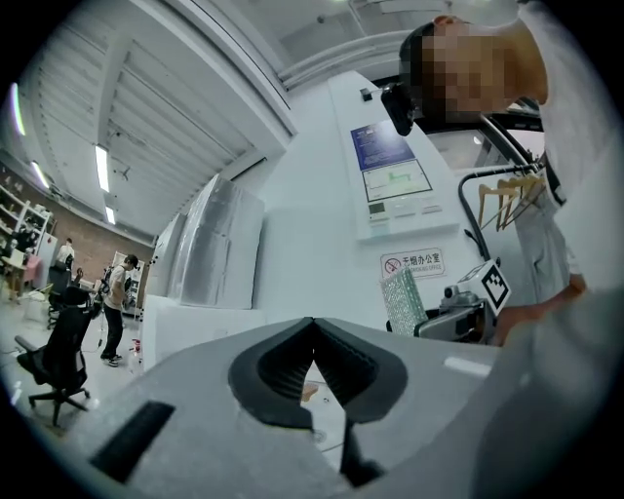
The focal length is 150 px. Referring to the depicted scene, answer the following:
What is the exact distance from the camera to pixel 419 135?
2.030 feet

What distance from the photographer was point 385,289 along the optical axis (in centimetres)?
22.9

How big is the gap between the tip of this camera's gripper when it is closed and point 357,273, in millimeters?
518

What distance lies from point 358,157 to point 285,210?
0.56 metres

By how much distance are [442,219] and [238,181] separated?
1.87 metres

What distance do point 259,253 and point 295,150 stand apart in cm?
95.8

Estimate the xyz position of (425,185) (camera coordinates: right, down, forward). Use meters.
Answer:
(0.511, -0.272, 0.530)

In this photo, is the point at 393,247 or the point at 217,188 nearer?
the point at 393,247

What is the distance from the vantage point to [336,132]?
1004 mm

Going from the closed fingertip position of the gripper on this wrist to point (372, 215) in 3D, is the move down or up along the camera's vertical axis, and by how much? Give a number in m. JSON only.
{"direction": "up", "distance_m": 0.188}

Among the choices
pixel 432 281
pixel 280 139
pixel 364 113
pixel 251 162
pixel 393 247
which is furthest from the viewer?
pixel 251 162

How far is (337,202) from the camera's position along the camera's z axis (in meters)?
0.76

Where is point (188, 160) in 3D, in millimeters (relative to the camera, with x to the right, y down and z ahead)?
(-1637, -1165, 1472)

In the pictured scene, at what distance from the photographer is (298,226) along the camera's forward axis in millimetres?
832

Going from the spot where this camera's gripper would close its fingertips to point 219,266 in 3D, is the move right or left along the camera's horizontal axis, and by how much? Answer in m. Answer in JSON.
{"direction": "left", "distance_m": 0.420}

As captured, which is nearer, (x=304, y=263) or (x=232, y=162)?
(x=304, y=263)

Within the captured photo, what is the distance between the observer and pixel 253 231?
2.725 ft

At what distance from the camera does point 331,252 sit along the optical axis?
0.68m

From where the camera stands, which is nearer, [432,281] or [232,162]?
[432,281]

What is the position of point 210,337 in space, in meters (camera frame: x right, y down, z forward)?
(-0.370, 0.336, 0.430)

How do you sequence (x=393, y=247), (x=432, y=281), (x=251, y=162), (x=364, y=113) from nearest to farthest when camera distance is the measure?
(x=432, y=281), (x=393, y=247), (x=364, y=113), (x=251, y=162)

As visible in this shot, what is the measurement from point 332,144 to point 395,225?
811 mm

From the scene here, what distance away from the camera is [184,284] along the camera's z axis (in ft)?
1.51

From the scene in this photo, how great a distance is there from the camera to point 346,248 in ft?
2.14

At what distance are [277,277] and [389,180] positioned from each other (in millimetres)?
757

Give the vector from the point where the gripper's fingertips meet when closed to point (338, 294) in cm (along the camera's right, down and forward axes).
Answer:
(11.1, 14.9, 48.6)

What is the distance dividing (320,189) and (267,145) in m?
0.83
